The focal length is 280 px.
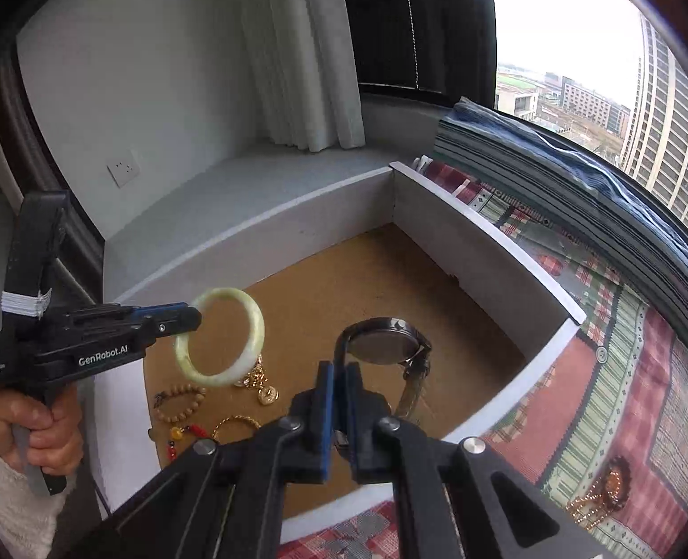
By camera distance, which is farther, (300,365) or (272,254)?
(272,254)

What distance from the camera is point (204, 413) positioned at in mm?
261

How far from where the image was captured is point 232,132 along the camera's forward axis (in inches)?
29.61

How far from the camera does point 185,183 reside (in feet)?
2.39

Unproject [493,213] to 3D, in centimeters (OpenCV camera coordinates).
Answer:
(26.5, -12.0, 42.7)

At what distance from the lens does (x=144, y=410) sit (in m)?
0.26

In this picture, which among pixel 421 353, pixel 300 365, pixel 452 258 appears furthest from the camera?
pixel 452 258

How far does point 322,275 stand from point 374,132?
47.8 cm

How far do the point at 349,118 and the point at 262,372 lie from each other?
23.94 inches

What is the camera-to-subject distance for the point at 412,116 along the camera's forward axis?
536mm

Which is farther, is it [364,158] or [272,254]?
[364,158]

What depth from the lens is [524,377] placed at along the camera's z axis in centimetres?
16.2

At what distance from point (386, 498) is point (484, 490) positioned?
0.12 meters

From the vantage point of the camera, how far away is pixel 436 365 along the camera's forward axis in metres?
0.27

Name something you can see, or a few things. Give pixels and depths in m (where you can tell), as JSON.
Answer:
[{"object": "dark wristwatch", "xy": [382, 344], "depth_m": 0.137}, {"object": "patterned cloth", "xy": [610, 389]}, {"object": "wooden bead bracelet", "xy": [180, 402]}, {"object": "bangle", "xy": [252, 317]}, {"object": "box", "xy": [498, 264], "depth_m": 0.257}]

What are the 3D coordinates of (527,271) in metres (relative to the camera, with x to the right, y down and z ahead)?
(0.176, -0.010, 0.221)

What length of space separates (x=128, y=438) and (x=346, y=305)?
31.6 cm

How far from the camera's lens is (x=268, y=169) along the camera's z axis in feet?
2.16
